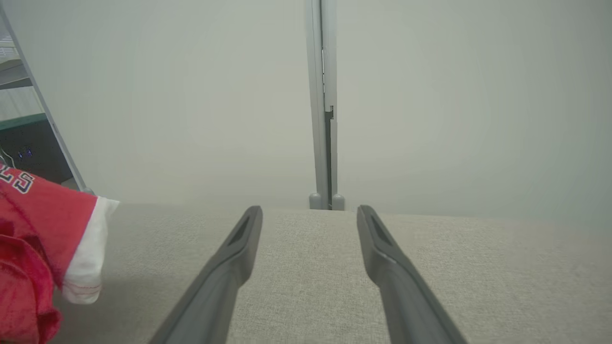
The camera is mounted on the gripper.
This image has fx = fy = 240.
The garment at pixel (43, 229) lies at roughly 155 mm from the camera.
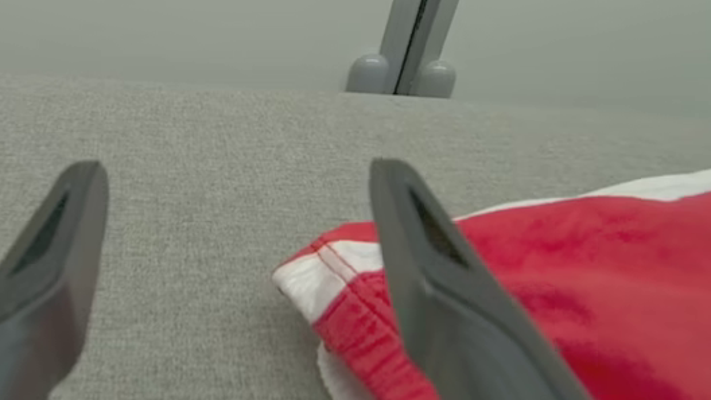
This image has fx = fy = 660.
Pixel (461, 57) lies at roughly 717 mm from the camera.
